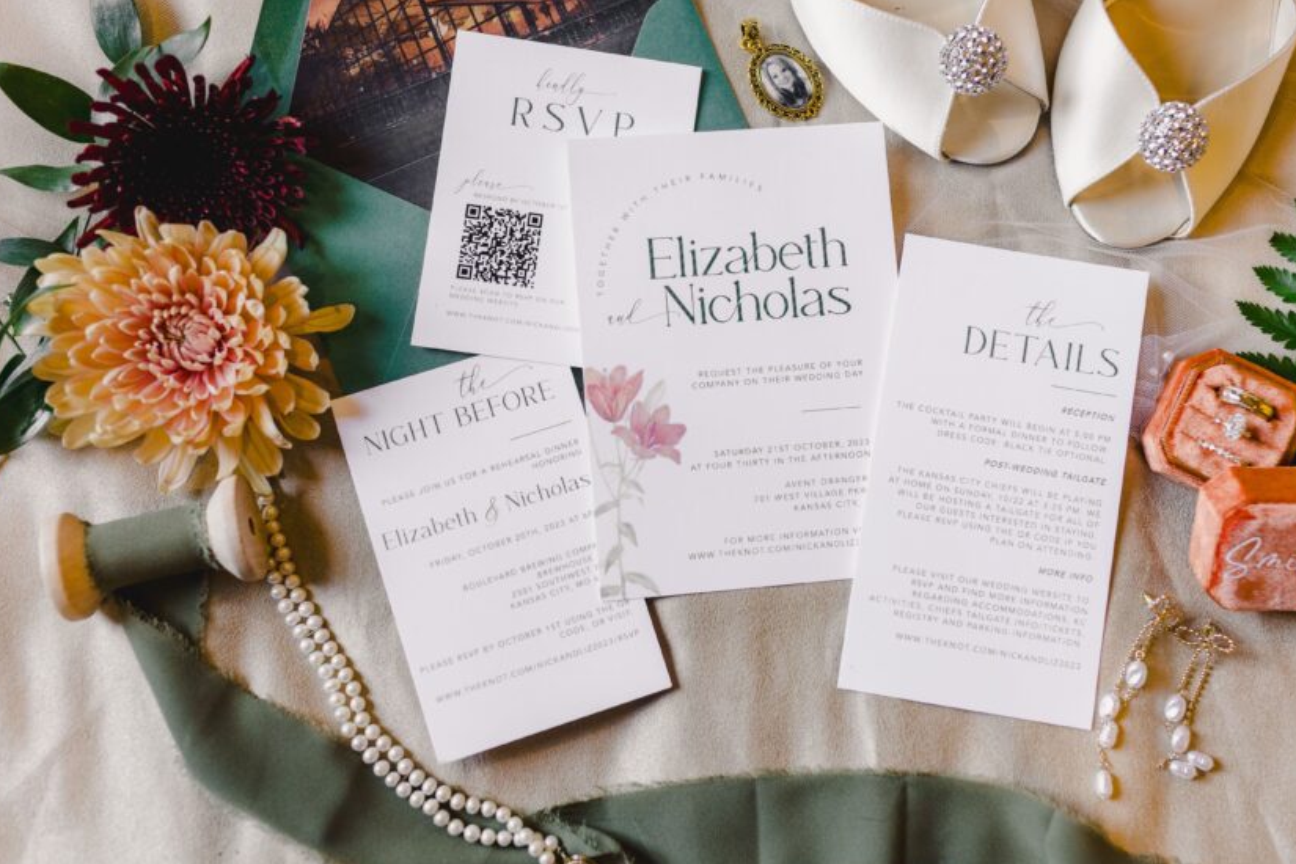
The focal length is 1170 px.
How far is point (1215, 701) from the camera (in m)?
0.456
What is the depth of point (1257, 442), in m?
0.439
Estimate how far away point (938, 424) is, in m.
0.464
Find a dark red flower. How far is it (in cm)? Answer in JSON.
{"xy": [189, 153], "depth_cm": 44.2}
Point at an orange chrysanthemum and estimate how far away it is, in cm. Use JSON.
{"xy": [181, 347], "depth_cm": 42.0}
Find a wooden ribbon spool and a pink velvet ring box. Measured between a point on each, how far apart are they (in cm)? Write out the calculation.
Wooden ribbon spool: at (150, 549), depth ≈ 43.9 cm
Pink velvet ring box: at (1270, 539), depth ≈ 42.8 cm
Difference in the image plane ≈ 41.6 cm
Depth difference = 43.9 − 42.8 = 1.1 cm
Distance = √(difference in the image plane² + depth difference²) = √(41.6² + 1.1²) = 41.6 cm
